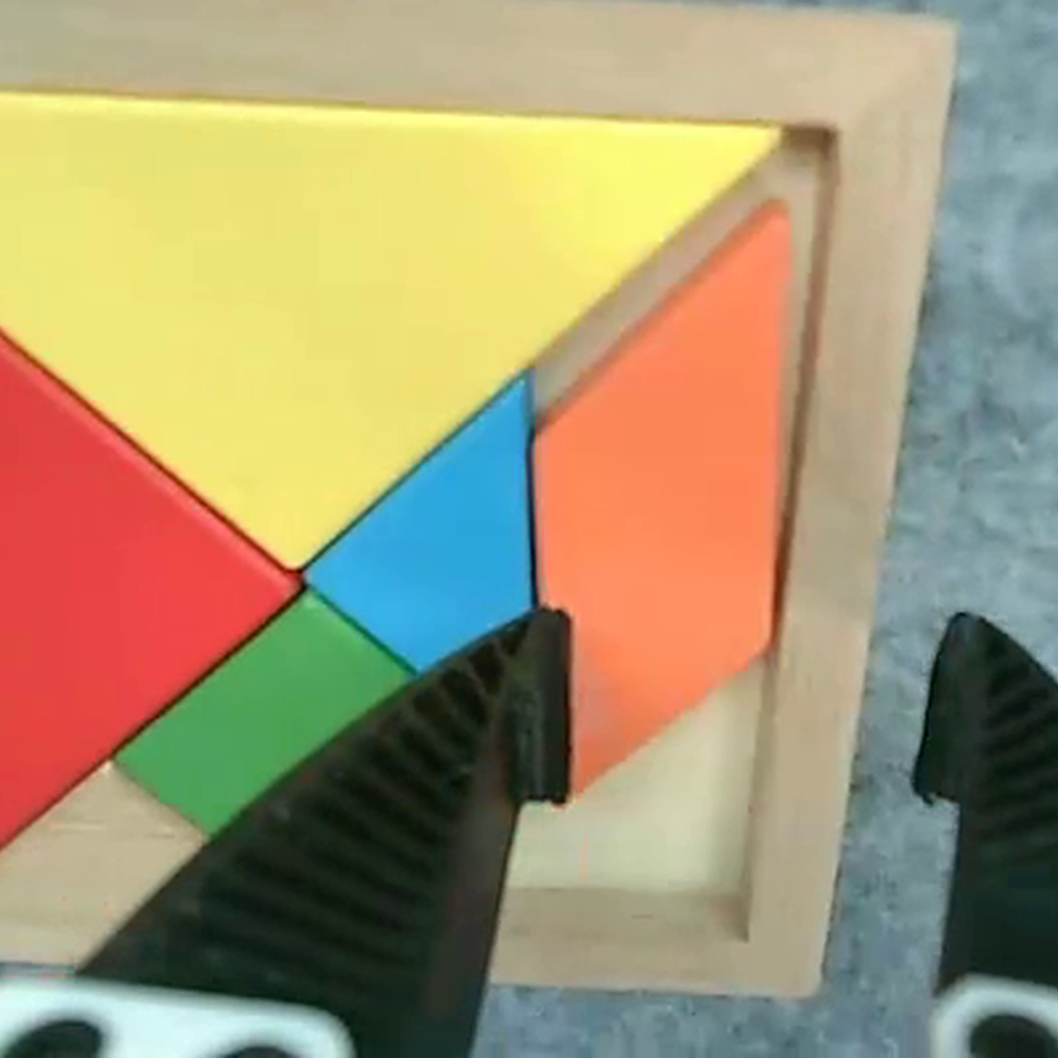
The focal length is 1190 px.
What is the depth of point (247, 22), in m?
0.108
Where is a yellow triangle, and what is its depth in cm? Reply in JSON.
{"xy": [308, 290], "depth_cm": 11.7}
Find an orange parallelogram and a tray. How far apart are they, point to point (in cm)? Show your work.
Orange parallelogram: at (666, 489), depth: about 12.7 cm
Tray: at (871, 316), depth: about 11.9 cm
Offset in the image plane: about 2.7 cm
Depth offset = 12.7 - 11.9 = 0.8 cm
Distance = sqrt(offset in the image plane^2 + depth offset^2) = sqrt(2.7^2 + 0.8^2) = 2.8 cm
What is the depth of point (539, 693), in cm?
11.1
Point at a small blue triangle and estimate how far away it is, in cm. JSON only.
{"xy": [428, 555], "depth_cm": 12.9}
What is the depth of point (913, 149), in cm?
11.1
